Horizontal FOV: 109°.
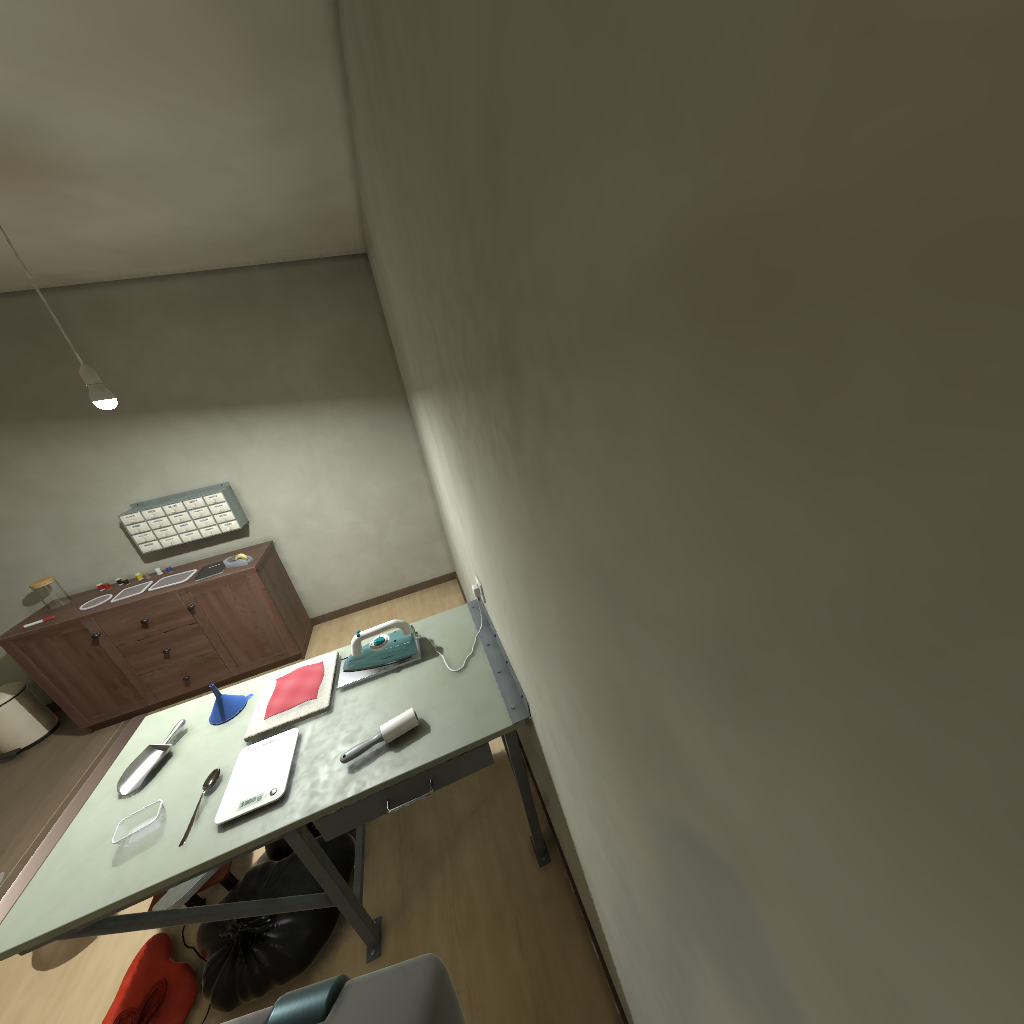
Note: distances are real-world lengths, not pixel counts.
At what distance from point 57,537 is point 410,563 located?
7.010ft

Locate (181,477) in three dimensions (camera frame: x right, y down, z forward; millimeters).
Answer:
(-2139, -223, 2343)

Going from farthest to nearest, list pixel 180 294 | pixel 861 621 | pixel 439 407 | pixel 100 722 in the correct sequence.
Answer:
pixel 100 722
pixel 180 294
pixel 439 407
pixel 861 621

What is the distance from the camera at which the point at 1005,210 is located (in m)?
0.077

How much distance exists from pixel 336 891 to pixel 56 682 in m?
2.413

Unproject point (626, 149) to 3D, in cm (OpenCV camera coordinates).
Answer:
(5.2, -16.5, 16.5)

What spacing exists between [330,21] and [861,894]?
1.503m

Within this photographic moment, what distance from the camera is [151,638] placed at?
87.11 inches

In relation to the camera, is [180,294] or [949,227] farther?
[180,294]

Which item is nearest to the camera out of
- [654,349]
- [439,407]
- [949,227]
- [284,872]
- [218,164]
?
[949,227]

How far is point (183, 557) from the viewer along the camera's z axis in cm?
249.6

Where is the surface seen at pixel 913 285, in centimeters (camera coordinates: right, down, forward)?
(10.2, -5.8, 9.2)

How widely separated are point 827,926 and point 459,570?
8.000 feet

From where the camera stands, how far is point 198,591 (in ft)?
7.252

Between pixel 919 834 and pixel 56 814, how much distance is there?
10.921 ft

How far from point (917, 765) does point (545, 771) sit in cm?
123.0

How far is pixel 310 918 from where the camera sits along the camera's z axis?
1216 mm

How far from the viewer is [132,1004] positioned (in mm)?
1158

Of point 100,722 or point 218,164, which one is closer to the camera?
point 218,164

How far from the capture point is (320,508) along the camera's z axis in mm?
2676

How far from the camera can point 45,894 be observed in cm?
86.3

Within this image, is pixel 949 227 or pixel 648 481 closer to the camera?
pixel 949 227

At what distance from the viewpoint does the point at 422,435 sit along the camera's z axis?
7.182 ft
